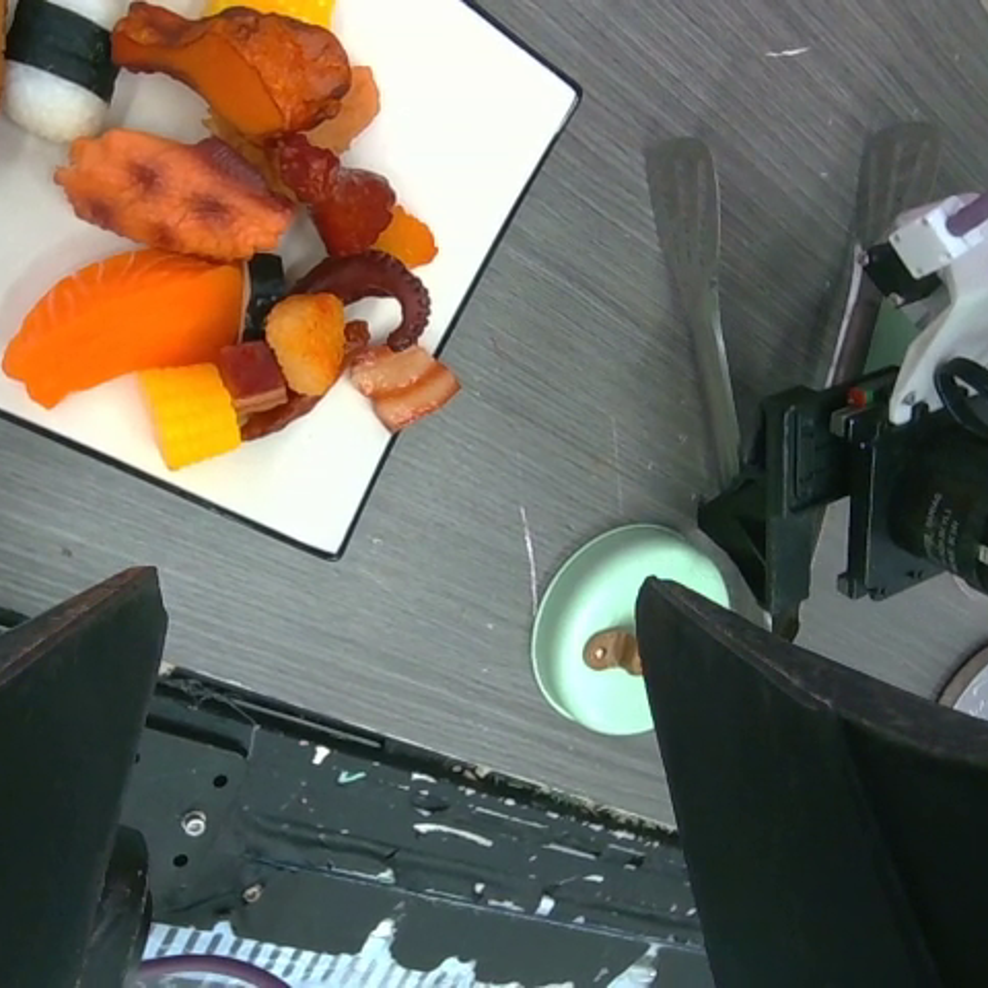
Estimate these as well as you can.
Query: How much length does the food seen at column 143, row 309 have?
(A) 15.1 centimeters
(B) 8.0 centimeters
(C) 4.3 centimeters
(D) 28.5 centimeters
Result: B
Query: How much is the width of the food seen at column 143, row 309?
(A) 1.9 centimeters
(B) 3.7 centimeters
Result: B
